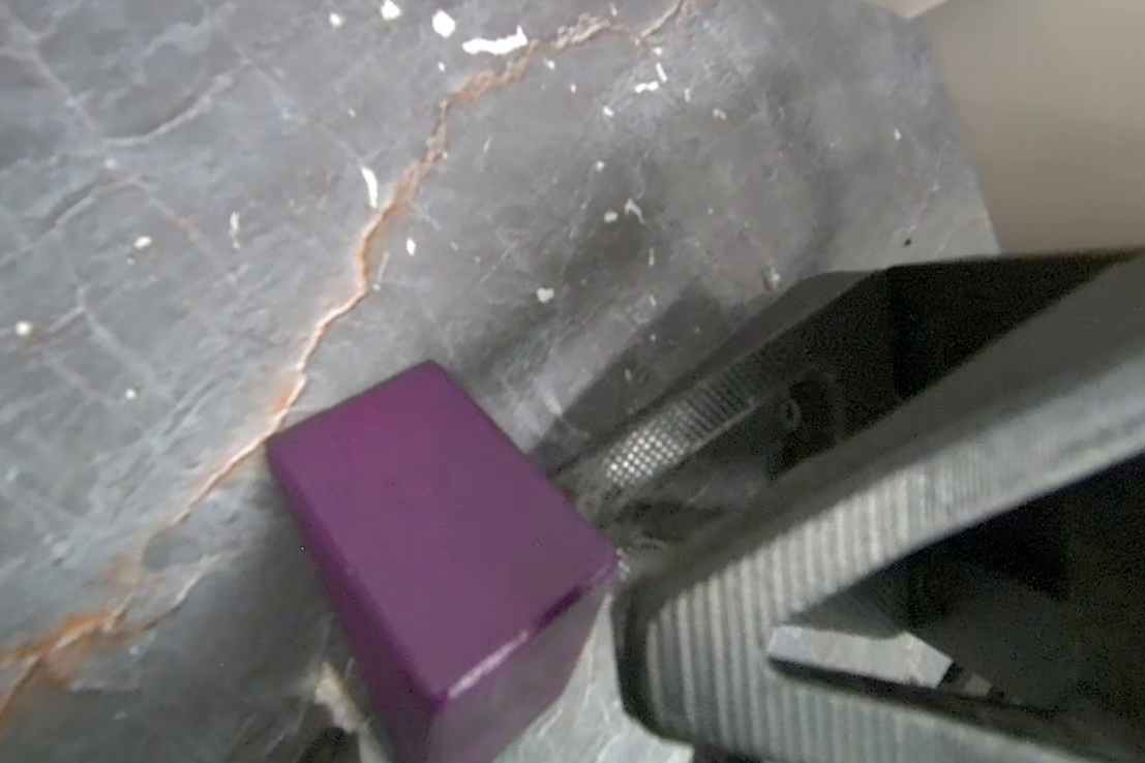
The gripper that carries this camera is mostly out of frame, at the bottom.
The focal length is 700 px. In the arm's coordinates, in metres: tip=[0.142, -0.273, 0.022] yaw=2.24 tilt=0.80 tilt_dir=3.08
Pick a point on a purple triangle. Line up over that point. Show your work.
Purple triangle: at (442, 584)
Where the gripper would land: (513, 749)
Offset right in the image ≈ -0.016 m
Offset up in the image ≈ 0.024 m
Image right, in the arm's axes = (cos(yaw), sin(yaw)) = (cos(2.24), sin(2.24)) = (-0.620, 0.784)
Image up, in the arm's axes = (-sin(yaw), cos(yaw)) = (-0.784, -0.620)
Move = offset right × image right + offset up × image up = -0.016 × (-0.620, 0.784) + 0.024 × (-0.784, -0.620) = (-0.009, -0.027) m
Target = tip + move = (0.142, -0.273) + (-0.009, -0.027) = (0.133, -0.300) m
Distance to move = √((-0.009)² + (-0.027)²) = 0.028 m
Lined up before the move (within 0.02 m)? 0.028 ≥ 0.02, so no
